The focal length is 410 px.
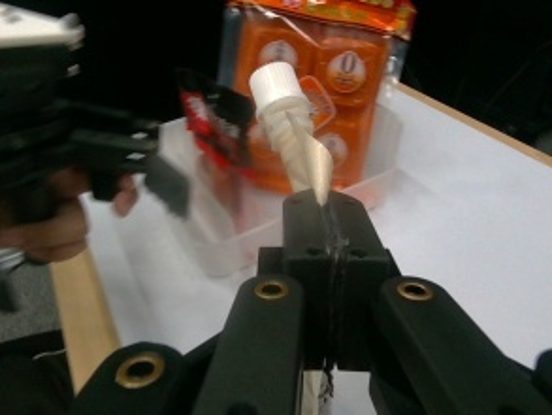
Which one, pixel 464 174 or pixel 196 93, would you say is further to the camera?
pixel 464 174

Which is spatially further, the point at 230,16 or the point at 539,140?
the point at 539,140

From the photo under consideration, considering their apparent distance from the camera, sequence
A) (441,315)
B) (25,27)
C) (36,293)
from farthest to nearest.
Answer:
(36,293)
(25,27)
(441,315)

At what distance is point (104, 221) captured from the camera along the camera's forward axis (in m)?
0.44

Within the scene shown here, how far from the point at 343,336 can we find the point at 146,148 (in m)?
0.19

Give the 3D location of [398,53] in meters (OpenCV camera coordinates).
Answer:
(0.121, -0.152, 0.404)

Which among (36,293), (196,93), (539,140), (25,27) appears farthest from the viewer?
(539,140)

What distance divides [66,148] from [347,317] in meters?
0.20

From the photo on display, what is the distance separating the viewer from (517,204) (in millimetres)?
434

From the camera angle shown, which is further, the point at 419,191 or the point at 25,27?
the point at 419,191

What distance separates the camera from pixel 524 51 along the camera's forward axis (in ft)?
4.53

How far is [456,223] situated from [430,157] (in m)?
0.12

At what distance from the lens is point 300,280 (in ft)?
0.27

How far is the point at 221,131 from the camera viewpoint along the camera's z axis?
1.066 ft

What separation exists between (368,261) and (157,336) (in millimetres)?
288

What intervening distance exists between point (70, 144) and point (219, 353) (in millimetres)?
205

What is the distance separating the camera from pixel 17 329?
1.11 m

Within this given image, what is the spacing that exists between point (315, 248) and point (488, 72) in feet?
5.49

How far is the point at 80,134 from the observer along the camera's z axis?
0.23 metres

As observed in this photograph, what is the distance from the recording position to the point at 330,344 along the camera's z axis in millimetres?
84

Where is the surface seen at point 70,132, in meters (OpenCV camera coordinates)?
(-0.116, -0.042, 0.232)

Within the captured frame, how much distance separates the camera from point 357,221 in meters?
0.10

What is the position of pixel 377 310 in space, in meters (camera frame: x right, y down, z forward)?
(0.019, 0.019, 0.077)
